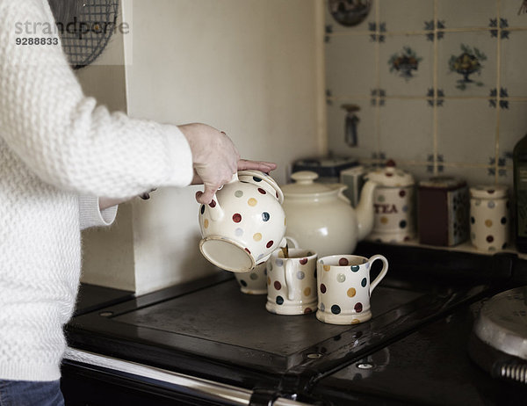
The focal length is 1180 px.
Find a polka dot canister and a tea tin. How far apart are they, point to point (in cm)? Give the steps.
Polka dot canister: at (489, 218), depth ≈ 222.7 cm
Tea tin: at (393, 204), depth ≈ 233.1 cm
Difference across the image ≈ 17.3 cm
Depth difference = 233.1 − 222.7 = 10.4 cm
Distance = √(difference across the image² + depth difference²) = √(17.3² + 10.4²) = 20.2 cm
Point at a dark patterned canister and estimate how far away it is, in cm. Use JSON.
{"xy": [443, 211], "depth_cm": 226.1}
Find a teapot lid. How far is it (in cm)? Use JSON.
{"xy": [308, 184], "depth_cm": 220.5}
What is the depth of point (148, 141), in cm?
163.1
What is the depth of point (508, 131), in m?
2.27
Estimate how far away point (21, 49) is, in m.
1.58
